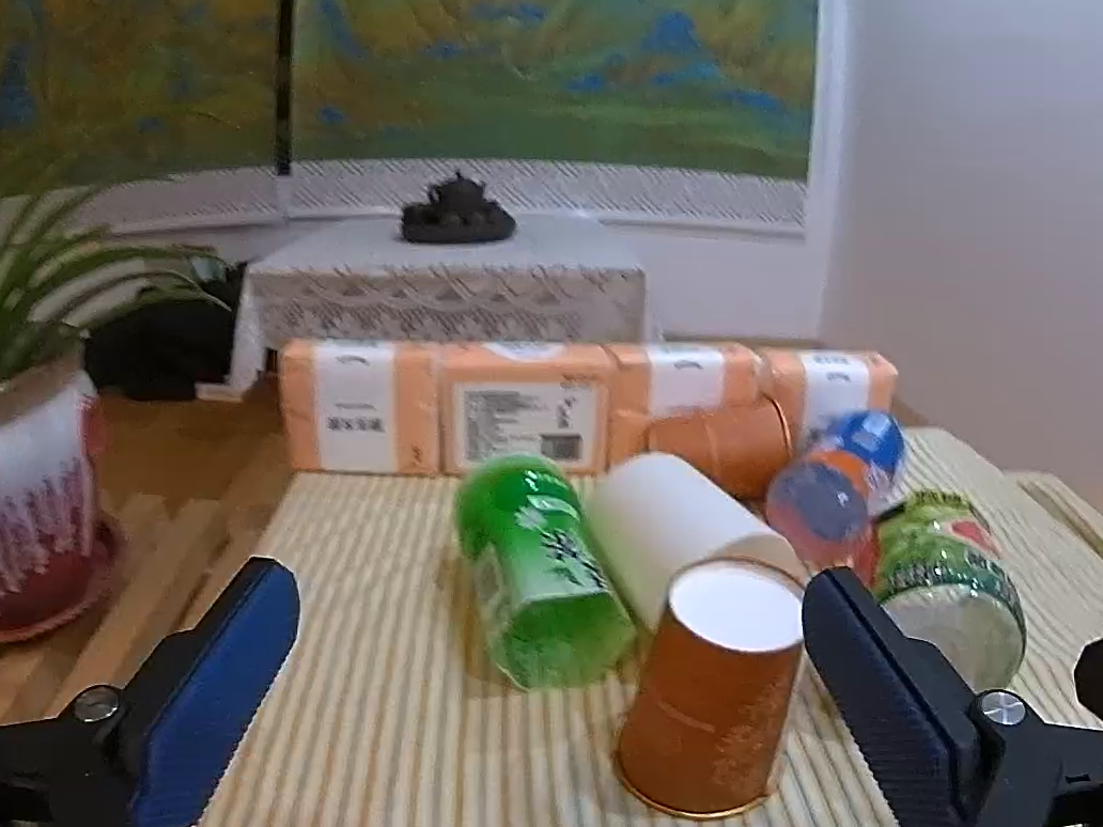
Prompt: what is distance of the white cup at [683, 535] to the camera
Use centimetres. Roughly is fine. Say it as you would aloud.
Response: twenty-eight centimetres

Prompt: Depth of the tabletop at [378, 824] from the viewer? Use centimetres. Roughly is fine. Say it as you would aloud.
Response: nineteen centimetres

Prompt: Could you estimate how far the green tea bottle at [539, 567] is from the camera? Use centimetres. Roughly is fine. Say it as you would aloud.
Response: twenty-seven centimetres

